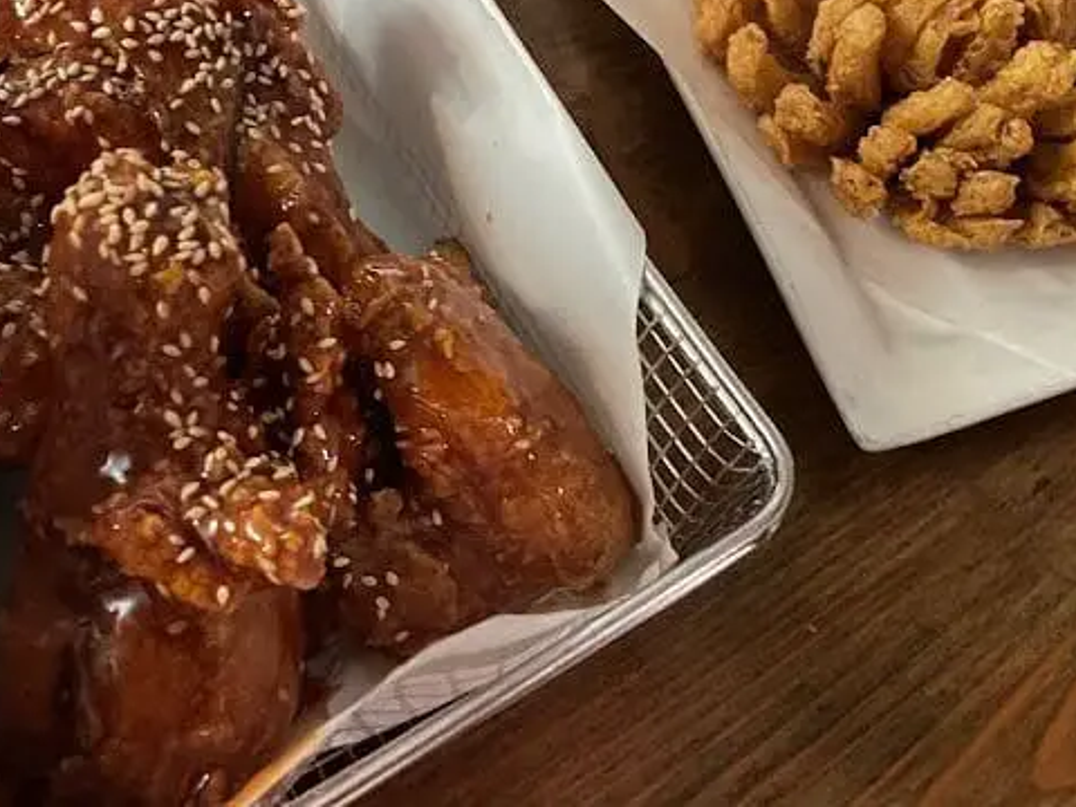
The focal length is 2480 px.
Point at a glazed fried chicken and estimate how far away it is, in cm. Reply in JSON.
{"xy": [467, 467], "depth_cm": 53.5}
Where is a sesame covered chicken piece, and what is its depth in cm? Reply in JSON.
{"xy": [162, 393], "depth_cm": 51.1}
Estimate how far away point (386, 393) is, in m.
0.538
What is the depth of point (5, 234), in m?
0.553
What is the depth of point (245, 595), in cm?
49.4
